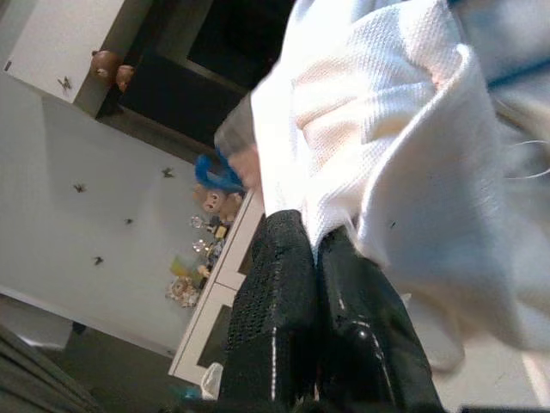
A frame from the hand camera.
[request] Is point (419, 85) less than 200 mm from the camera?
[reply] yes
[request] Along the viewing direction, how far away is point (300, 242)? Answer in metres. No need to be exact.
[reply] approximately 0.07 m
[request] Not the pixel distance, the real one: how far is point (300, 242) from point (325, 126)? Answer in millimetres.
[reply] approximately 35 mm
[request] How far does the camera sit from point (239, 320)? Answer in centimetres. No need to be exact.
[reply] approximately 6 cm
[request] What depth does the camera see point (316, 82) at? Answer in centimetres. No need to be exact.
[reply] approximately 9 cm
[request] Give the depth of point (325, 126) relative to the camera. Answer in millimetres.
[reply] approximately 90 mm
